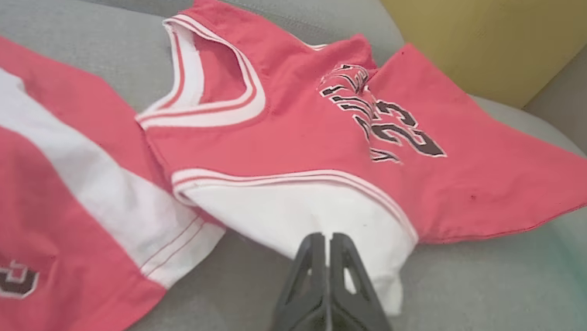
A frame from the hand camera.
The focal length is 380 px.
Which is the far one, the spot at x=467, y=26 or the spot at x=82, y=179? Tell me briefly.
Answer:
Looks like the spot at x=467, y=26.
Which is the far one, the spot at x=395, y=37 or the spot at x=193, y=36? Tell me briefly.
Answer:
Looks like the spot at x=395, y=37.
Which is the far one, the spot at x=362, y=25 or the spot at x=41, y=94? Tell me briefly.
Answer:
Looks like the spot at x=362, y=25.
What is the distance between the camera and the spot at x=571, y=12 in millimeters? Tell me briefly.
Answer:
Around 649 mm.
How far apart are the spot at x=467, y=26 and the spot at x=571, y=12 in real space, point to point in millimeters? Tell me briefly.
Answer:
It's about 191 mm.
